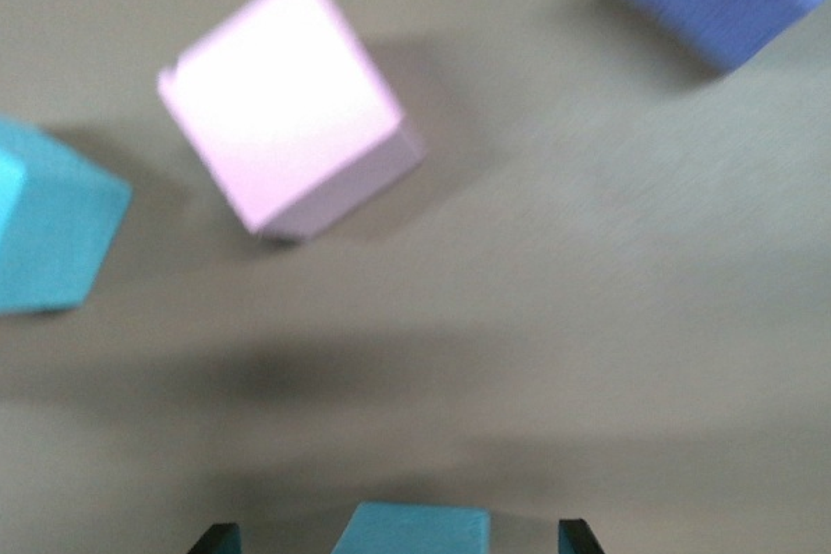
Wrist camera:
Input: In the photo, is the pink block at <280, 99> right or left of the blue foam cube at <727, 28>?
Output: Left
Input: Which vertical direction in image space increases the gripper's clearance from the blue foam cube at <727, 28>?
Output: Down
